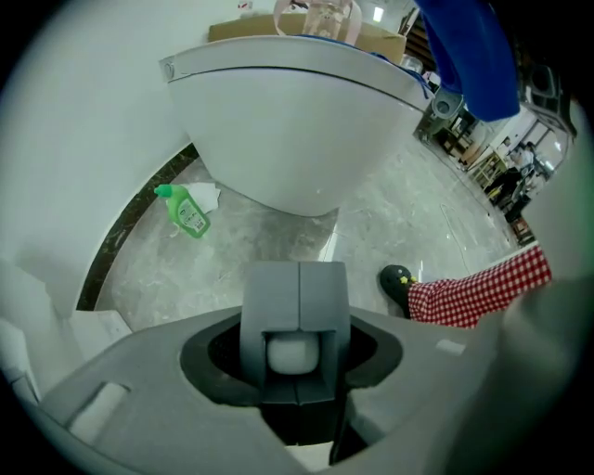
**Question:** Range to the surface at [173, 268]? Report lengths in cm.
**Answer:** The surface at [173, 268] sits about 40.3 cm away.

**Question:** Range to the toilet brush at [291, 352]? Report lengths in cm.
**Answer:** The toilet brush at [291, 352] sits about 7.2 cm away.

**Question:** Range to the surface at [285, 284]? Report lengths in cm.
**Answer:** The surface at [285, 284] sits about 7.9 cm away.

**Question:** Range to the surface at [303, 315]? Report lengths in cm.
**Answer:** The surface at [303, 315] sits about 7.1 cm away.

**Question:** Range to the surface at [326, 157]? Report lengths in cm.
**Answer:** The surface at [326, 157] sits about 27.5 cm away.

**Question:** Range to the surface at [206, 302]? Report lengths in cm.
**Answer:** The surface at [206, 302] sits about 37.4 cm away.

